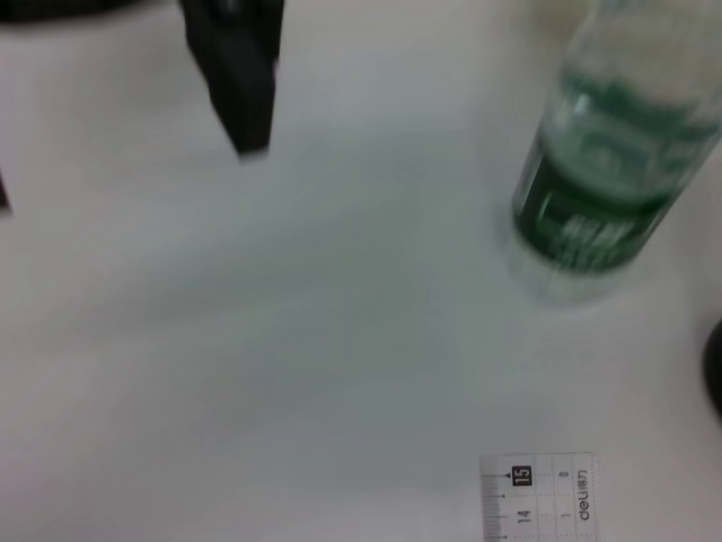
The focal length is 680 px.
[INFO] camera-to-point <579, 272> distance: 285 mm
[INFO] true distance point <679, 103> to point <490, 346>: 129 mm
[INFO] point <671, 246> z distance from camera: 329 mm
